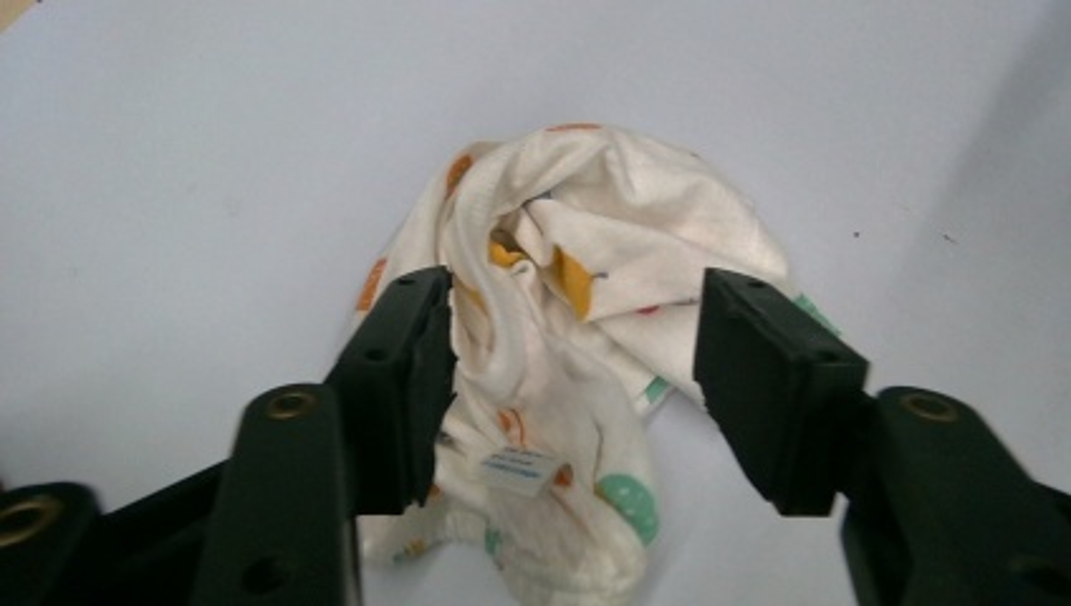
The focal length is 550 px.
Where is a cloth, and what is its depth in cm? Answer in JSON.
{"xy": [577, 220], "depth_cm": 16.6}
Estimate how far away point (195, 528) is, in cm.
6.5
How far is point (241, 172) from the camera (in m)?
0.21
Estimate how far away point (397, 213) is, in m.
0.21
